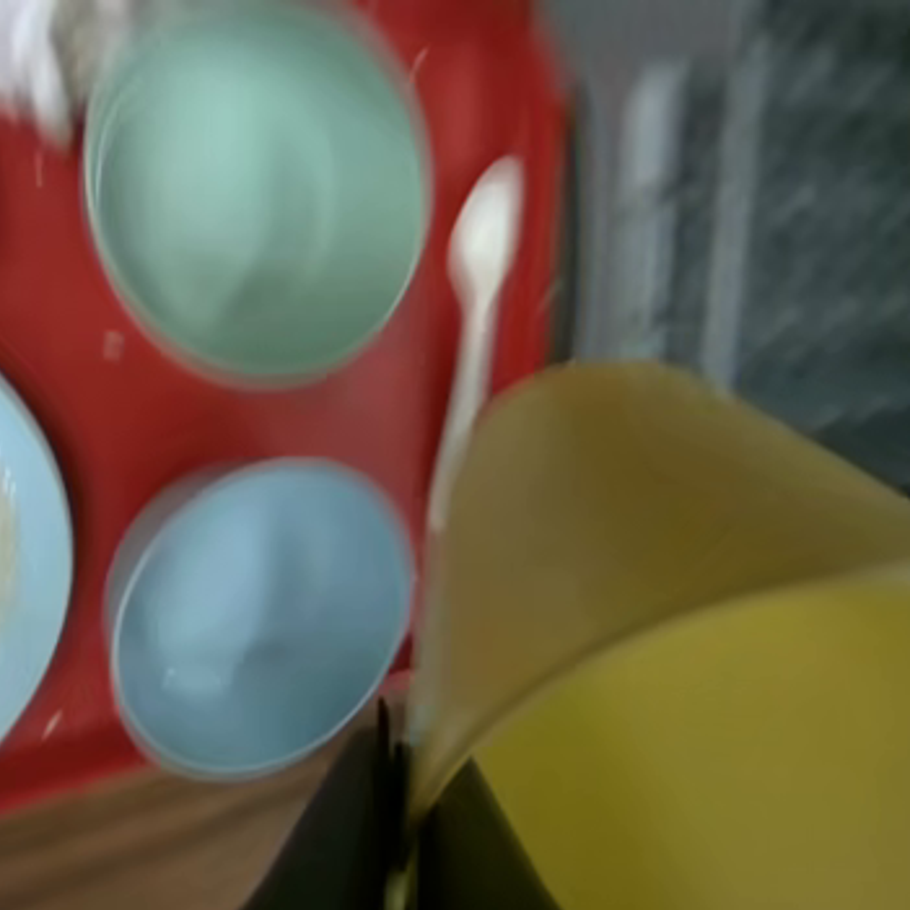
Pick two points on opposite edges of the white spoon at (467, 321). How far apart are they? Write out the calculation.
Physical span ≈ 15.4 cm
Opposite edges: (428, 520), (499, 162)
Span in the image = √((499 - 428)² + (520 - 162)²) = 365 px
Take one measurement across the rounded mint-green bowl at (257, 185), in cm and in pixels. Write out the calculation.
Physical span ≈ 11.5 cm
Opposite edges: (86, 193), (429, 193)
Span in the image = 429 - 86 = 343 px
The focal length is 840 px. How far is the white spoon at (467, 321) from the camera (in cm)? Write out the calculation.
Depth = focal length · physical span / span in the image = 840 · 15.4 / 365 = 35.4 cm
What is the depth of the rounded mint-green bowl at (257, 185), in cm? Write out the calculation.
Depth = focal length · physical span / span in the image = 840 · 11.5 / 343 = 28.2 cm
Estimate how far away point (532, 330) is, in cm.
36.7
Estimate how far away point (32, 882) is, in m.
0.32
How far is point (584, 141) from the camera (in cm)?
33.8
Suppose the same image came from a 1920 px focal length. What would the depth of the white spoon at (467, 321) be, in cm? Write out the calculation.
Depth = focal length · physical span / span in the image = 1920 · 15.4 / 365 = 81.0 cm
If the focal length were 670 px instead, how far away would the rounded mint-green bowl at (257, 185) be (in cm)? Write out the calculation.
Depth = focal length · physical span / span in the image = 670 · 11.5 / 343 = 22.5 cm
